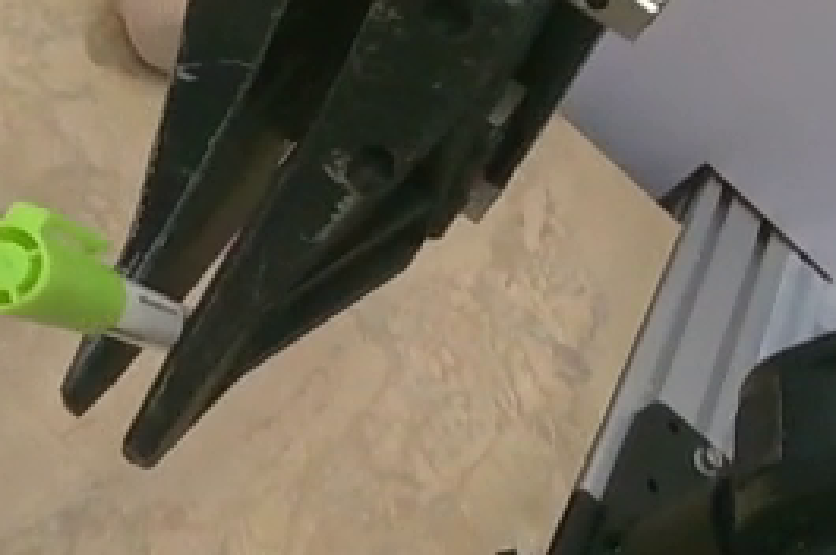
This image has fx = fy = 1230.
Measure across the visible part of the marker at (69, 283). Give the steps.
Physical span ≈ 1.4 cm
Opposite edges: (61, 325), (81, 227)
Apparent span = √((81 − 61)² + (325 − 227)²) = 100 px
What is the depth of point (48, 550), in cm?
38.8
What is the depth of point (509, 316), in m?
0.55
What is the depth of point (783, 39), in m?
0.62
